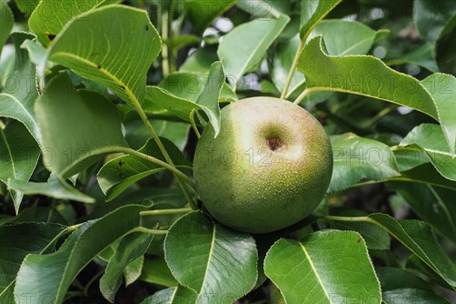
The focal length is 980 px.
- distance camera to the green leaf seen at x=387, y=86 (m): 0.498
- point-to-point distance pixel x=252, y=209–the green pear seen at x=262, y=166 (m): 0.024
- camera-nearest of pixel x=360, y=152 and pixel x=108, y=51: pixel x=108, y=51
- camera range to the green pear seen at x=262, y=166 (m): 0.495
